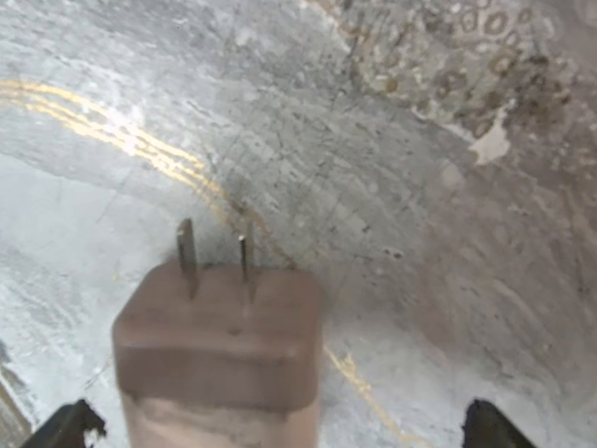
**Question:** Is distance camera to the pink plug at 222,390 smaller than 4 centimetres?
1. No 2. Yes
**Answer:** 1

**Question:** I want to know how far the table at 364,70 is from the camera.
1. 4.7 centimetres 2. 9.4 centimetres 3. 13.3 centimetres 4. 6.7 centimetres
**Answer:** 2

**Question:** Find the distance between point 229,27 and the camera.
1. 5.2 centimetres 2. 9.4 centimetres
**Answer:** 2

